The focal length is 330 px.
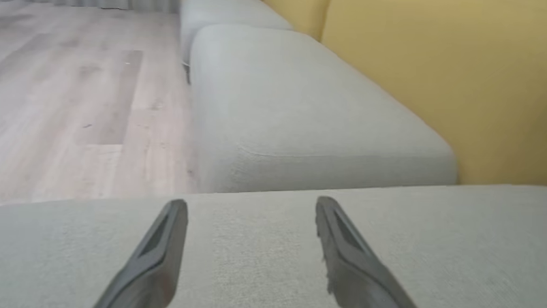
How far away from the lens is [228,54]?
43.85 inches

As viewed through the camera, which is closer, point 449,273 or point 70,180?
point 449,273

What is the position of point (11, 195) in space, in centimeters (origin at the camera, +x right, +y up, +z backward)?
(-75.6, -11.8, -88.7)

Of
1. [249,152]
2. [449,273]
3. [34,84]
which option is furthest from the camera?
[34,84]

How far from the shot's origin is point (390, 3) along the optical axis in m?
1.165

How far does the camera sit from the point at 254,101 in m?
0.812

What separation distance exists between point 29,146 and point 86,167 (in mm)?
251

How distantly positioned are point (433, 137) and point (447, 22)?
1.072ft

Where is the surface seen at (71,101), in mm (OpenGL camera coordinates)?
(-905, 235, -1437)

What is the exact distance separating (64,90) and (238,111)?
1198 millimetres

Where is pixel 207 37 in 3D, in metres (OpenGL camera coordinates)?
(-0.267, 0.464, -1.351)

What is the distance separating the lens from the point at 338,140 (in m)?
0.719

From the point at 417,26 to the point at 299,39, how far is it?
54.6cm

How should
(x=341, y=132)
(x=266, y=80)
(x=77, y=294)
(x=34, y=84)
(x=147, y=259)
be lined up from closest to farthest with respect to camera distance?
(x=147, y=259) < (x=77, y=294) < (x=341, y=132) < (x=266, y=80) < (x=34, y=84)

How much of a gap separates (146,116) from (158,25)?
1.814 meters

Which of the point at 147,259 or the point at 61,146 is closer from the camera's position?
the point at 147,259

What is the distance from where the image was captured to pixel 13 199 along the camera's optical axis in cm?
87.4

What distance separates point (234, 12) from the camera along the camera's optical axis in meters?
1.845

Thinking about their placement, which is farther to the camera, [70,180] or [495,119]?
[70,180]

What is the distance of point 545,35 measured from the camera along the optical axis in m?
0.695

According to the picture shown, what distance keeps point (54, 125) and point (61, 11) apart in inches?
90.67

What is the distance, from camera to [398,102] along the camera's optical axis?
38.65 inches

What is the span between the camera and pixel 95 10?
3.123 m
